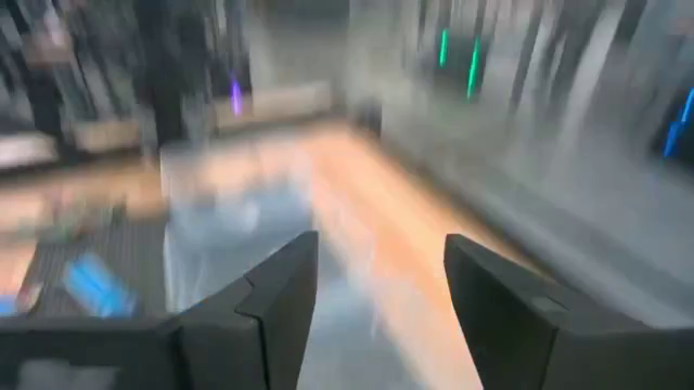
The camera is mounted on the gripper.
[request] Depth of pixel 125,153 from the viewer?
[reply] Looks like 0.593 meters.
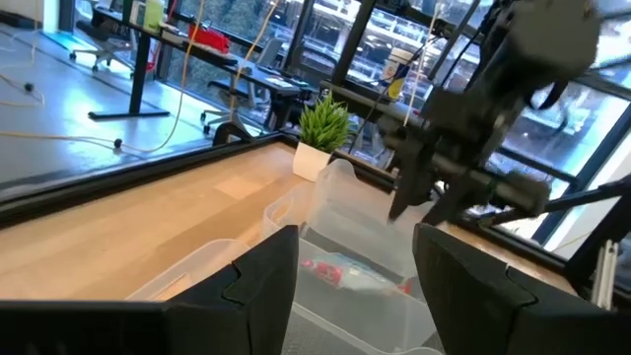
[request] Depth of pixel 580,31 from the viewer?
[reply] Looks like 0.248 meters.
